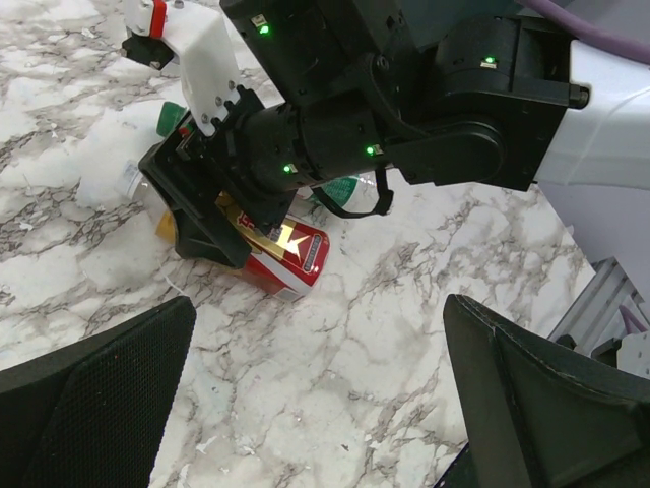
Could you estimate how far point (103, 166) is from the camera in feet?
1.295

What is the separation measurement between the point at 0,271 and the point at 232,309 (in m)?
0.177

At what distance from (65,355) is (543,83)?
0.687ft

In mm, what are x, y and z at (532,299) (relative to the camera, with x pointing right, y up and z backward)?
(290, -77, -601)

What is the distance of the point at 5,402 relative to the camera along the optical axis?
0.065 meters

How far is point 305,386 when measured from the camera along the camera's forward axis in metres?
0.410

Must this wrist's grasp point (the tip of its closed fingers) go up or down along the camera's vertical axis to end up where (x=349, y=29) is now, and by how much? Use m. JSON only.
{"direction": "up", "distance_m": 0.119}

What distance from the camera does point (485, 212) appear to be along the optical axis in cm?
61.7

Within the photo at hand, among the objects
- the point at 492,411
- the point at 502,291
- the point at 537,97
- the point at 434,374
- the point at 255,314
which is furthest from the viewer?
the point at 502,291

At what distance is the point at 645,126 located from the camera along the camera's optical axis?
0.620 feet

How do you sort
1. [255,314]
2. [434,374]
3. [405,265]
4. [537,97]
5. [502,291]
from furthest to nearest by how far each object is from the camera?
[502,291]
[405,265]
[434,374]
[255,314]
[537,97]

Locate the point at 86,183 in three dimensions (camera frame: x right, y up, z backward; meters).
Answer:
(-0.204, 0.052, -0.383)

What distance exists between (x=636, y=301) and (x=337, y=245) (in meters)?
0.570

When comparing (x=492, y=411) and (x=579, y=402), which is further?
(x=492, y=411)

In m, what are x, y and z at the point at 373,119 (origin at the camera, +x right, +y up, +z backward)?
(0.026, 0.066, -0.235)

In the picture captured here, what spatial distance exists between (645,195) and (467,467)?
0.492m

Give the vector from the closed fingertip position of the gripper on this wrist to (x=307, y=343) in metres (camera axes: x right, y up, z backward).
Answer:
(-0.015, -0.075, -0.277)

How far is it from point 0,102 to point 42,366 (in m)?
0.386

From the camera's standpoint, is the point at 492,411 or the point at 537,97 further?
the point at 537,97

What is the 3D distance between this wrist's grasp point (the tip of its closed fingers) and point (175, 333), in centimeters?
4.6

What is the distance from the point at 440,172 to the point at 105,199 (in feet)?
0.967

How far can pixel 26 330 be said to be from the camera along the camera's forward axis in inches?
12.90

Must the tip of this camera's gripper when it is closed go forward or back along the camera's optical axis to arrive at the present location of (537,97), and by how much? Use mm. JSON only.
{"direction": "forward", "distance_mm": 44}

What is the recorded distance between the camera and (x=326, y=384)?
420 mm

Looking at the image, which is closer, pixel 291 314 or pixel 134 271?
pixel 134 271

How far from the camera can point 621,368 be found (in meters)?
0.439

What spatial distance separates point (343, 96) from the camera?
0.784 feet
